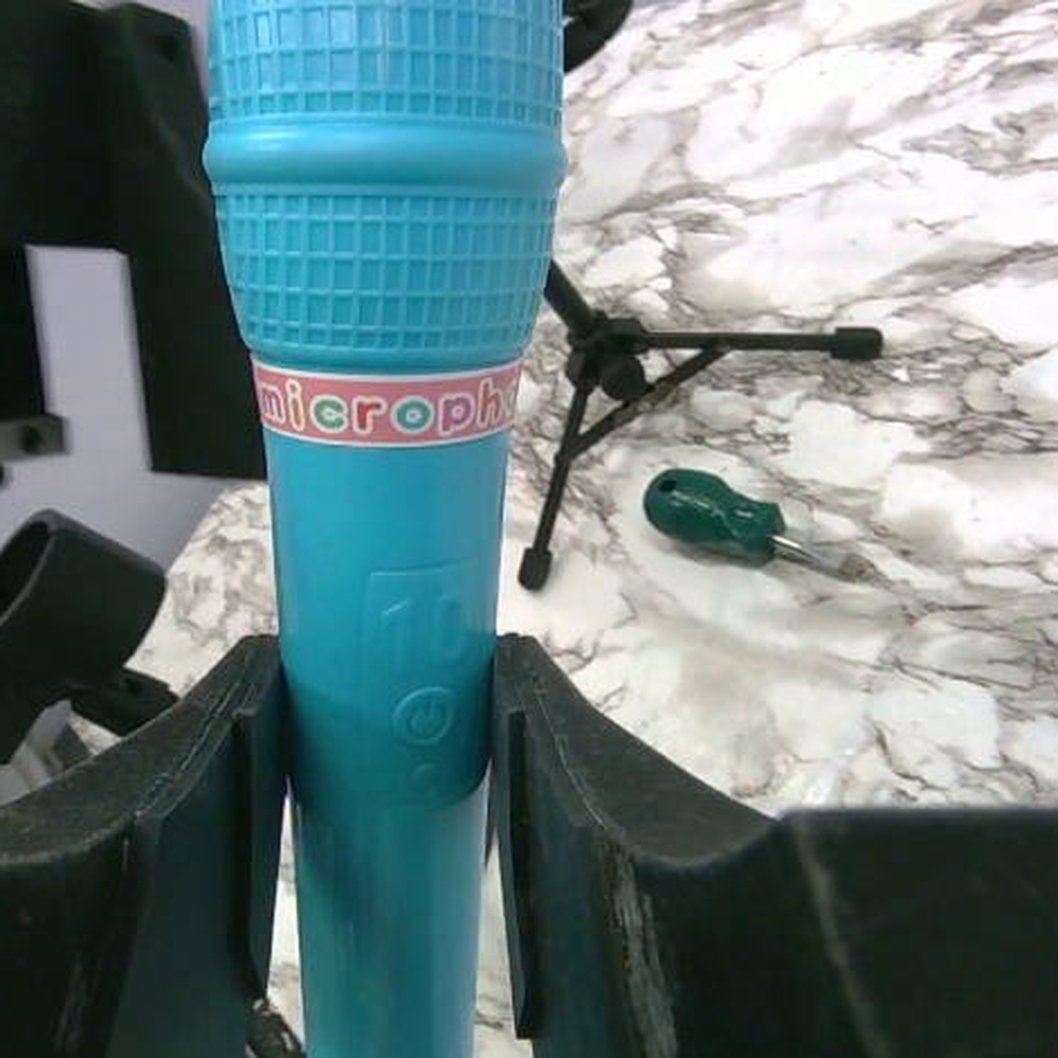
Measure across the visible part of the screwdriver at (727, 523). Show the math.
Actual size ~ 8.8 cm
Endpoints: (651, 487), (841, 578)
Size in the image = sqrt((841 - 651)**2 + (578 - 487)**2) = 211 px
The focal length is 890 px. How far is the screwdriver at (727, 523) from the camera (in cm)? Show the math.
Depth = focal length * actual size / size in the image = 890 * 8.8 / 211 = 37.1 cm
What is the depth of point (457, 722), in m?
0.126
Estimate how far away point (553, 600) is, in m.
0.446
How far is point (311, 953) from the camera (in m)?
0.146
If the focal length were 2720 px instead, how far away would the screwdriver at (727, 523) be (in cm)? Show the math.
Depth = focal length * actual size / size in the image = 2720 * 8.8 / 211 = 113.4 cm
